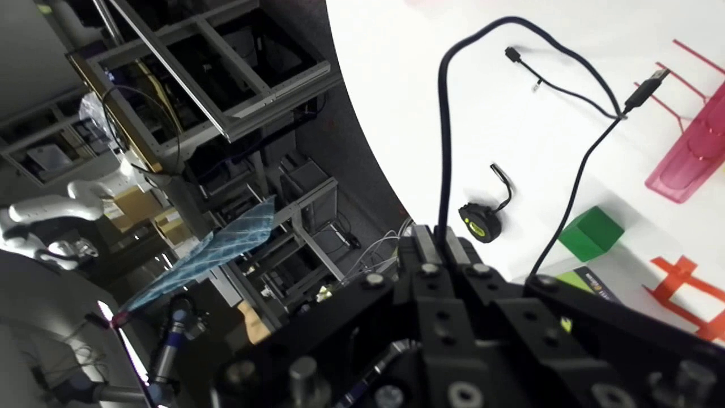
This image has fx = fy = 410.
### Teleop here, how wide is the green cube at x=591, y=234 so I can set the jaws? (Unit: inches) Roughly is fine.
3

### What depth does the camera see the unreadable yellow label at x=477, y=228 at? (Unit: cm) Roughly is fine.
82

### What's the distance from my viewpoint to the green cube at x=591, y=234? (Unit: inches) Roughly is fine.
23

